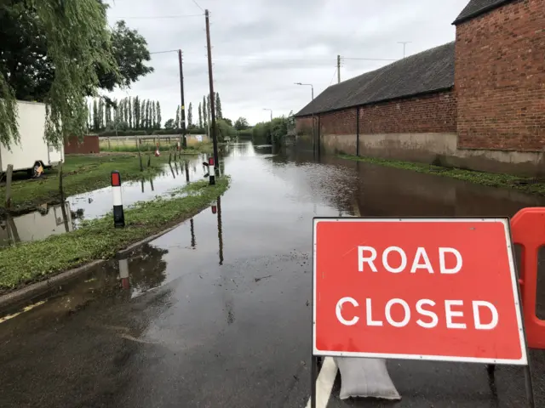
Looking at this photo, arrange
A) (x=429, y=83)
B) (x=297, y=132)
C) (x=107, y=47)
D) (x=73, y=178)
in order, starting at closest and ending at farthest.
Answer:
1. (x=107, y=47)
2. (x=73, y=178)
3. (x=429, y=83)
4. (x=297, y=132)

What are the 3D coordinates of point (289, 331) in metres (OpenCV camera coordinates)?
(0.15, 1.12, 3.58)

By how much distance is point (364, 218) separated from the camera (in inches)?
111

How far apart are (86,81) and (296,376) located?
851 cm

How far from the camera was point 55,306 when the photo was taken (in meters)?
4.24

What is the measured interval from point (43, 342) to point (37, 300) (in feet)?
3.66

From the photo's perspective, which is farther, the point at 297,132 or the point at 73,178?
the point at 297,132

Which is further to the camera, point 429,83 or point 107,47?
point 429,83

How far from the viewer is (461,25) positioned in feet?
52.3

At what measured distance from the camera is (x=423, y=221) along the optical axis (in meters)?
2.74

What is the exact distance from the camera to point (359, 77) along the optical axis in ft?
123

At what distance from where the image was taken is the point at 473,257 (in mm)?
2643

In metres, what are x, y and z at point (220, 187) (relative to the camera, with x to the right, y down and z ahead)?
(-1.71, -0.54, 13.24)

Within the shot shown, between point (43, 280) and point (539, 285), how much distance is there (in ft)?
18.5

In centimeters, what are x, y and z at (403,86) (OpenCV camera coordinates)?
(769, -694, 2384)

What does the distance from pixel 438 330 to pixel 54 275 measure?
4398 millimetres

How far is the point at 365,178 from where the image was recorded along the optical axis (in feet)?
50.5

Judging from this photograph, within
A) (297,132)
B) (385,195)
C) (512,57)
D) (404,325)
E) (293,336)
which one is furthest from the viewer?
(297,132)

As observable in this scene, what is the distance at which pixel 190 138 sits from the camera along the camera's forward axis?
61.0 meters

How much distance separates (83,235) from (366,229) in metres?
5.67

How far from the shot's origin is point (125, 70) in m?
29.3

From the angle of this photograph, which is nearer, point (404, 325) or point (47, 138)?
point (404, 325)

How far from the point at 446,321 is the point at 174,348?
83.4 inches
